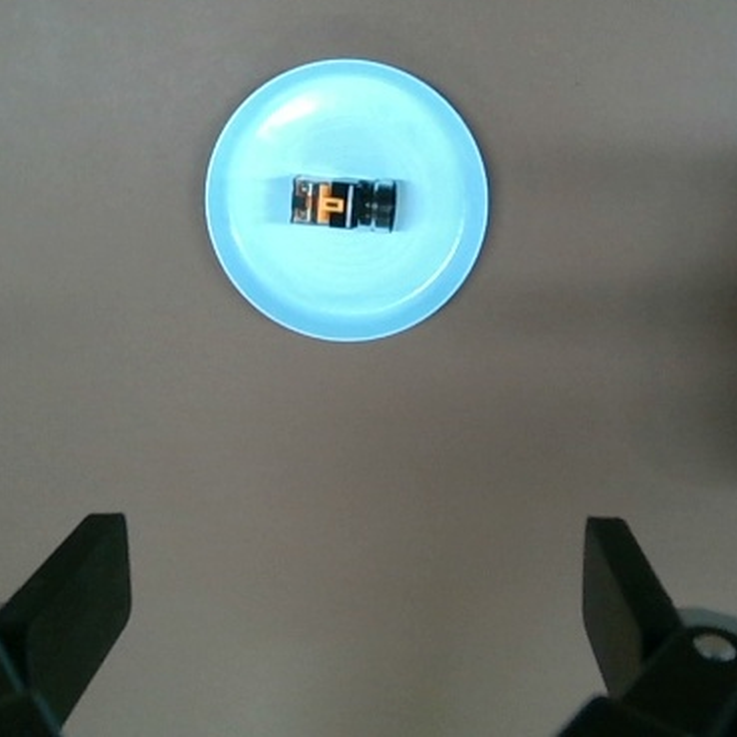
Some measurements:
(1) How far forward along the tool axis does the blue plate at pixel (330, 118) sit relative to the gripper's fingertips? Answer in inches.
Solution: 14.0 in
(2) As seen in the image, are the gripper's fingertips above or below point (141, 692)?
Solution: Above
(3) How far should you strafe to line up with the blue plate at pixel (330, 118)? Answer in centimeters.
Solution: Left: 4.0 cm
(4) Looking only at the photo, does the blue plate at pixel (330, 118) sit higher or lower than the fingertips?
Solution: Higher
